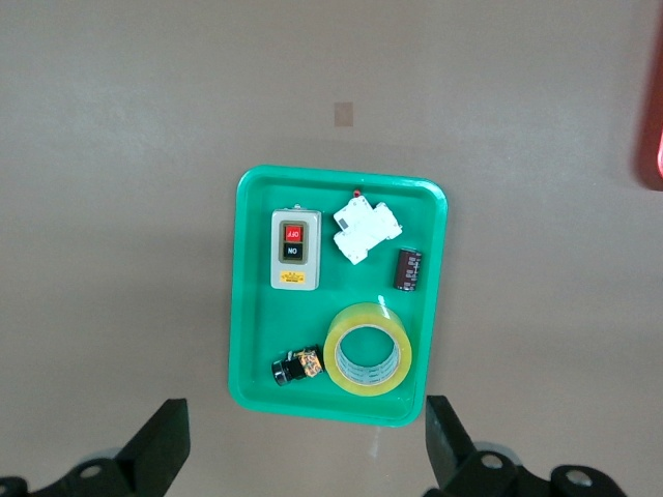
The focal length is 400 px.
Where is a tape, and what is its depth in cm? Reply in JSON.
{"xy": [363, 380], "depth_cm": 51.7}
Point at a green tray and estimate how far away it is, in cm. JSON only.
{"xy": [272, 321], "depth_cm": 55.5}
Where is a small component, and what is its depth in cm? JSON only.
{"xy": [305, 362], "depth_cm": 53.1}
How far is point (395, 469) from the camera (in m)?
0.580
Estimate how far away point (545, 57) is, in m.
0.477
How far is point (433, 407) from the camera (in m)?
0.139
